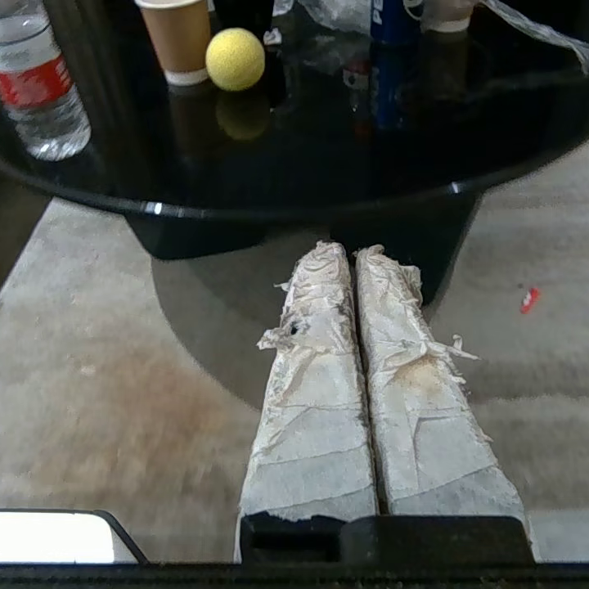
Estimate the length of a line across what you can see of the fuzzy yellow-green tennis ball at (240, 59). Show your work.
Physical span ≈ 6.6 cm
Endpoints: (205, 59), (264, 59)
Span in pixels = 264 − 205 = 59 px
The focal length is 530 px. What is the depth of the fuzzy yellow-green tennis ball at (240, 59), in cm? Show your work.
Depth = focal length × physical span / span in pixels = 530 × 6.6 / 59 = 59.3 cm
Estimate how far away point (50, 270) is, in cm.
105.9
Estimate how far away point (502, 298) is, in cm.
92.6
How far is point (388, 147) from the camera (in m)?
0.52
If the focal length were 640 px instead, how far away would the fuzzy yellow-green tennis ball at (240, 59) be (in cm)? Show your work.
Depth = focal length × physical span / span in pixels = 640 × 6.6 / 59 = 71.6 cm
